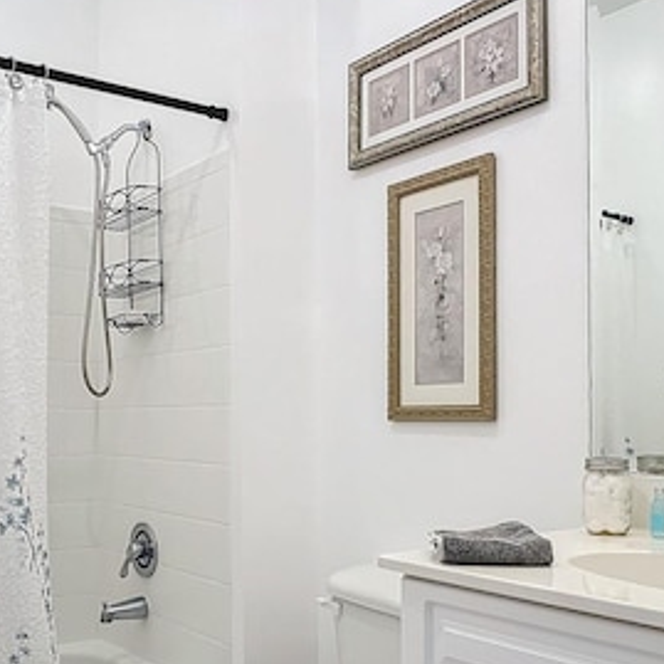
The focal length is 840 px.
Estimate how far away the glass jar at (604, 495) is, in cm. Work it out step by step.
Edges: (607, 456), (607, 536)
Actual span ≈ 13.4 cm
Span in the image = 536 − 456 = 80 px
Depth = focal length × actual span / span in the image = 840 × 13.4 / 80 = 140.7 cm
